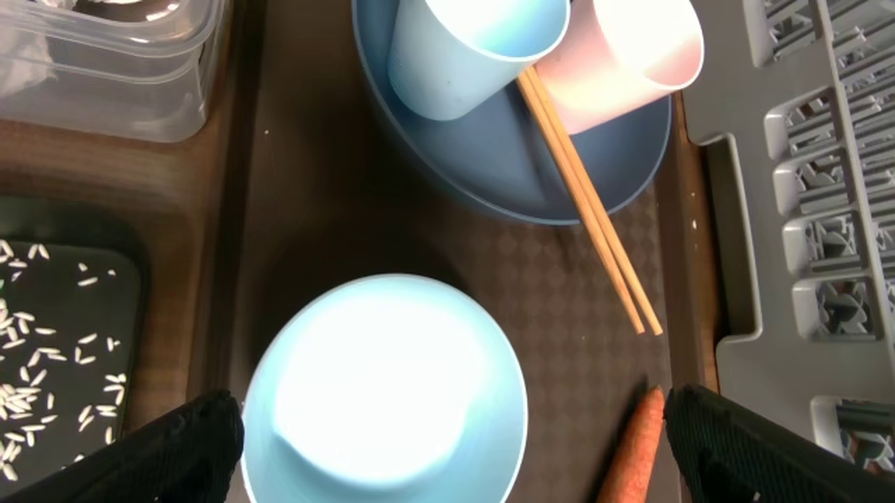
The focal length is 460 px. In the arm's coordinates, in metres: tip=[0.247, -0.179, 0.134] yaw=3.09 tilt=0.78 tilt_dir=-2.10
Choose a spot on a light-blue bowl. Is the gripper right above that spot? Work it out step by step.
Light-blue bowl: pixel (386, 411)
Where the gripper would land: (329, 378)
Gap right in the image ≈ 0.029 m
Gap up in the image ≈ -0.016 m
Image right, in the arm's axes = (cos(yaw), sin(yaw)) = (cos(3.09), sin(3.09)) = (-0.999, 0.052)
Image up, in the arm's axes = (-sin(yaw), cos(yaw)) = (-0.052, -0.999)
Move = gap right * image right + gap up * image up = 0.029 * (-0.999, 0.052) + (-0.016) * (-0.052, -0.999) = (-0.028, 0.017) m
Goal = tip + move = (0.247, -0.179) + (-0.028, 0.017) = (0.219, -0.162) m
Distance to move = sqrt((-0.028)^2 + 0.017^2) = 0.033 m
Lined up (within 0.02 m)? 0.033 >= 0.02, so no
